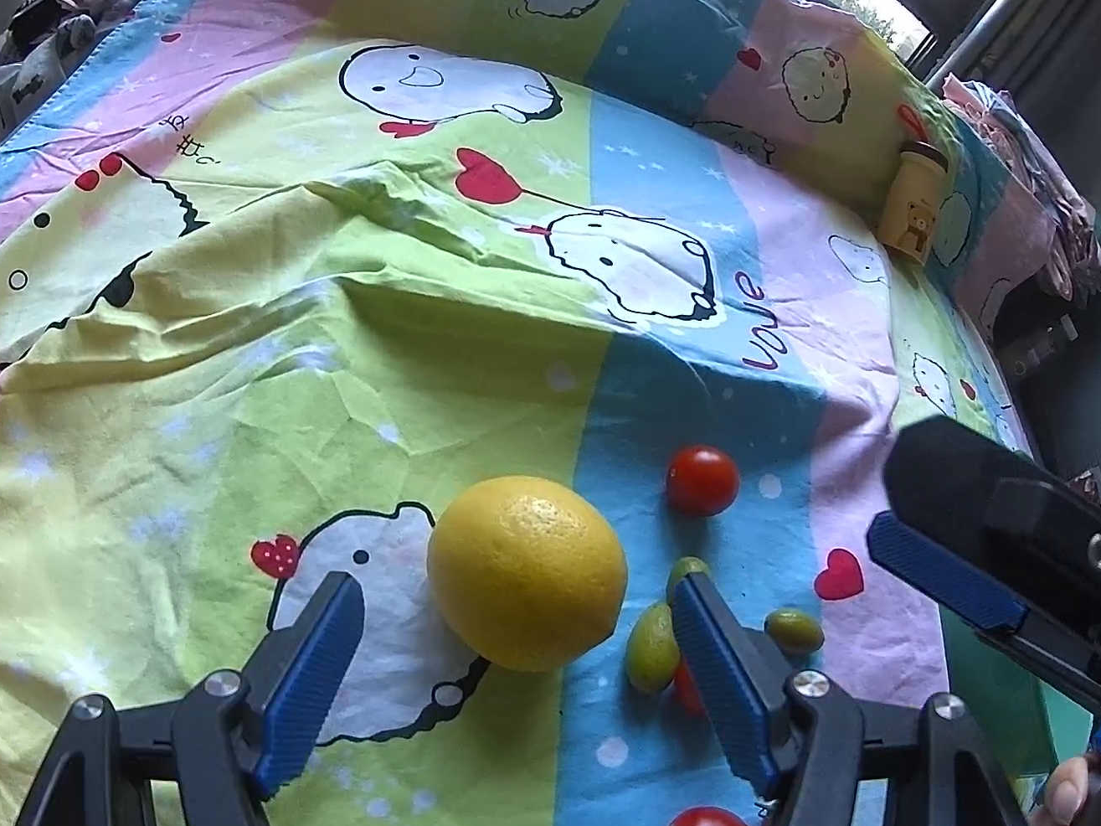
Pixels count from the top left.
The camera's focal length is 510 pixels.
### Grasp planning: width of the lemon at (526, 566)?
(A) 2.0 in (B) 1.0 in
A

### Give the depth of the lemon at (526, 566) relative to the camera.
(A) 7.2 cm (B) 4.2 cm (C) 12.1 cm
C

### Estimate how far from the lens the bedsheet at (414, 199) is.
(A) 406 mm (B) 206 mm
B

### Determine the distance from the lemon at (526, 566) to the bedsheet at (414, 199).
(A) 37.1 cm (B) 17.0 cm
B

